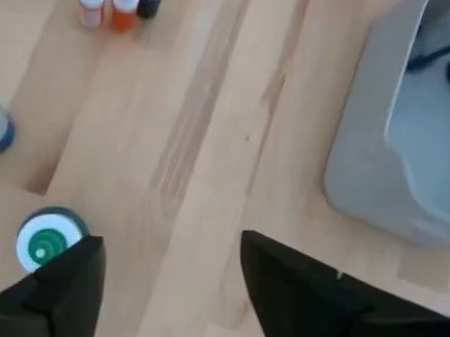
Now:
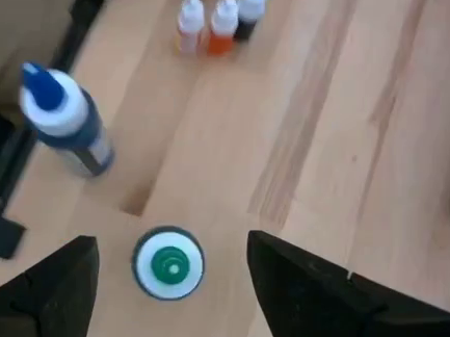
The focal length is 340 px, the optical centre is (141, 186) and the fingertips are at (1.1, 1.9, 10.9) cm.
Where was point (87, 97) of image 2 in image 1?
out of view
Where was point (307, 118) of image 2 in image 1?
[207, 96]
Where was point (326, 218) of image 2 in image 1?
[221, 192]
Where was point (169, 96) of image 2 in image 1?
[74, 70]
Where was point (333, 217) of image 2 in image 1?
[227, 191]
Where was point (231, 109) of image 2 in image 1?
[135, 87]
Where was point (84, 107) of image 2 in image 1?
out of view
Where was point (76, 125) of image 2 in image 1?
out of view
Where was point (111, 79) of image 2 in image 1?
[12, 50]
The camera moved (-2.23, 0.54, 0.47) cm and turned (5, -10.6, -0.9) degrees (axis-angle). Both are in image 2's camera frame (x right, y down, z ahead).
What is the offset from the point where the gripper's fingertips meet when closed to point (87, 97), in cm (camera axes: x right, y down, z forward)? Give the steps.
In image 1: out of view, so can't triangulate
Depth by eye: about 17.1 cm
Right of the camera = (x - centre x) * depth / focal length = (87 - 141) * 17.1 / 340 = -2.7 cm
Down from the camera = (y - centre y) * depth / focal length = (97 - 186) * 17.1 / 340 = -4.5 cm
From the fingertips = (right, down, depth) - fingertips = (-2.7, -4.5, 17.1) - (1.1, 1.9, 10.9) = (-3.8, -6.4, 6.2) cm
Between the fingers? no
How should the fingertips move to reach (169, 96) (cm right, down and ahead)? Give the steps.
In image 1: (74, 70)
Lens distortion: small
Without the rotation = (74, 70) rotated by (-5, 10.6, 0.9) degrees = (140, 104)
Shift in x = 140 - 169 = -29 px
Pixels from centre = 140 - 141 = -1 px
Depth = (focal length * move right - pixels from centre * move ahead) / shift = (340 * (-2.23) - (-1) * 0.47) / (-29) = (-758.2 - (-0.47)) / (-29) = -757.73 / (-29) = 26.1 cm
Right of the camera = (x - centre x) * depth / focal length = (169 - 141) * 26.1 / 340 = 2.1 cm
Down from the camera = (y - centre y) * depth / focal length = (96 - 186) * 26.1 / 340 = -6.9 cm
From the fingertips = (right, down, depth) - fingertips = (2.1, -6.9, 26.1) - (1.1, 1.9, 10.9) = (1.0, -8.8, 15.2) cm
Between the fingers? no
